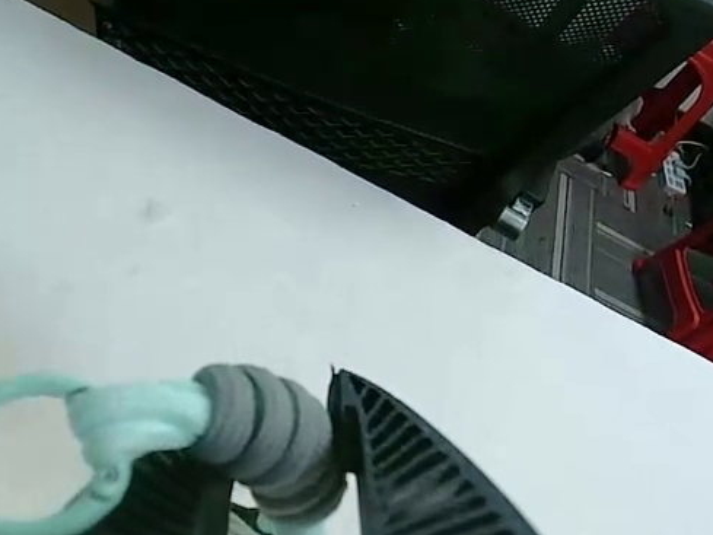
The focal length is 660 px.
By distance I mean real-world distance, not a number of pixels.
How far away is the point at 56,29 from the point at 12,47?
0.101ft

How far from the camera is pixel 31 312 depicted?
0.304 m

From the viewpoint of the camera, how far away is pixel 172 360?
31.8 cm

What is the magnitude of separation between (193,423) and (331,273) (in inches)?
11.11

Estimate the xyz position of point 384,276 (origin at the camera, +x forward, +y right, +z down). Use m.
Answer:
(0.398, 0.017, 0.005)

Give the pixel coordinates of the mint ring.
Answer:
[6,459]

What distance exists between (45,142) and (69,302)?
0.329 ft

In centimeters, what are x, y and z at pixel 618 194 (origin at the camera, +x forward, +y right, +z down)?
(194.2, 75.9, -21.0)

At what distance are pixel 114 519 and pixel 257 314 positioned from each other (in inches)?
10.38

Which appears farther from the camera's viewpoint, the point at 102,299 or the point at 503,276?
the point at 503,276

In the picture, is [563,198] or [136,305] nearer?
[136,305]

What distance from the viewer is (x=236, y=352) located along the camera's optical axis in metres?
0.334

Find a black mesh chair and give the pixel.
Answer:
(465, 21)

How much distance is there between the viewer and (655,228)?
1.917 metres

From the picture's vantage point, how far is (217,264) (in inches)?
14.08

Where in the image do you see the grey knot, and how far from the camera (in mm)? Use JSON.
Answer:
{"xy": [269, 436], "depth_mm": 110}

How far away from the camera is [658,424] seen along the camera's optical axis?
1.388 ft

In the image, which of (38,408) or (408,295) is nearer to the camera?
(38,408)

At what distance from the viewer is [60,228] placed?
1.092ft

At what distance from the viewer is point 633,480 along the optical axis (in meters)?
0.392
